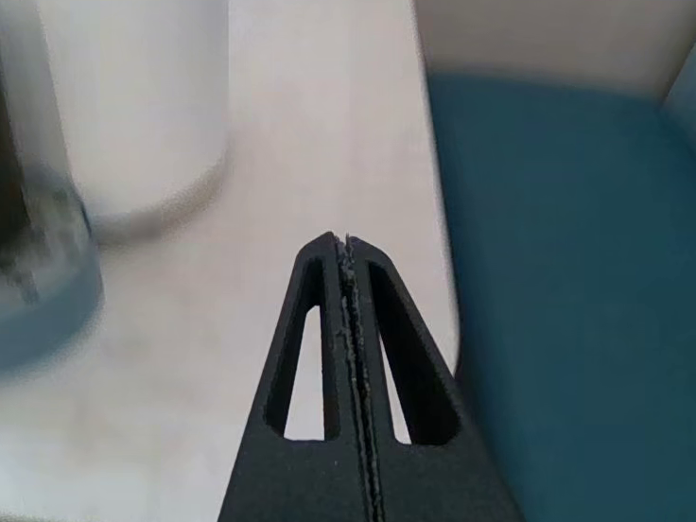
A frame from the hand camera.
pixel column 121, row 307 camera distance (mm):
335
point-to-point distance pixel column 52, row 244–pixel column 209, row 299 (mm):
92
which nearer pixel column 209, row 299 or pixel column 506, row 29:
pixel column 209, row 299
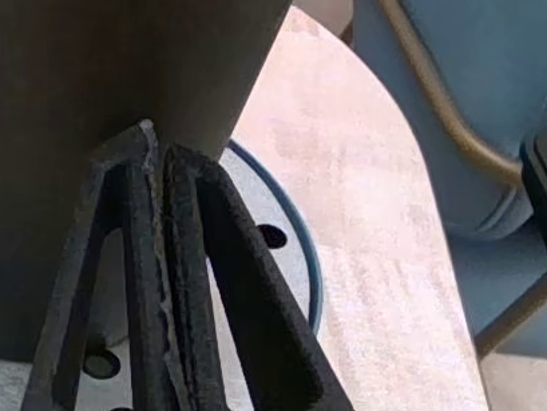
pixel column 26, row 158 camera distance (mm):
132
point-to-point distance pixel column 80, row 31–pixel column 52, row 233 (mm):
39
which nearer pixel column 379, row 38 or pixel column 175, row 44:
pixel column 175, row 44
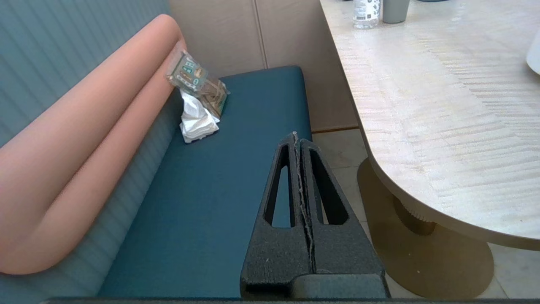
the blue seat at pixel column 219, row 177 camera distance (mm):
897
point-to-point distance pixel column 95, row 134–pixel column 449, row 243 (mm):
1232
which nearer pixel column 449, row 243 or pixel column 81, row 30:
pixel column 81, row 30
